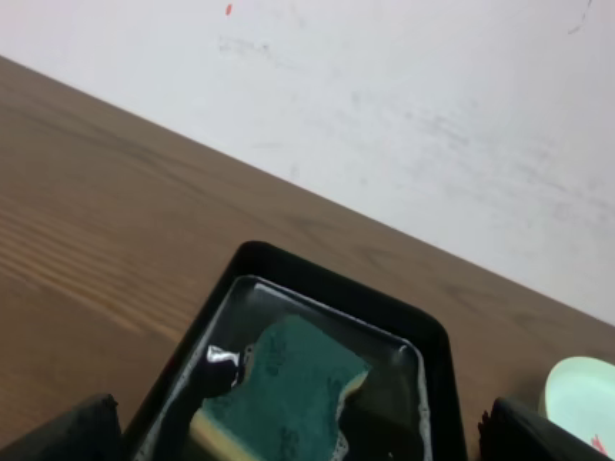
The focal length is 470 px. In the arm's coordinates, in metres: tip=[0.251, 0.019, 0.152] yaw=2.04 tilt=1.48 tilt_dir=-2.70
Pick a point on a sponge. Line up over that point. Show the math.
Sponge: pixel (281, 404)
Going straight down, the gripper lands: below the image
Error right in the image: about 0.039 m
Error up in the image: about 0.119 m
Image right, in the arm's axes = (cos(yaw), sin(yaw)) = (cos(2.04), sin(2.04)) = (-0.452, 0.892)
Image up, in the arm's axes = (-sin(yaw), cos(yaw)) = (-0.892, -0.452)
Move = error right * image right + error up * image up = 0.039 * (-0.452, 0.892) + 0.119 * (-0.892, -0.452) = (-0.124, -0.019) m
Goal = tip + move = (0.251, 0.019) + (-0.124, -0.019) = (0.127, 0.000) m
Distance to move = sqrt((-0.124)^2 + (-0.019)^2) = 0.125 m
Lined up already (within 0.02 m)? 0.125 >= 0.02, so no
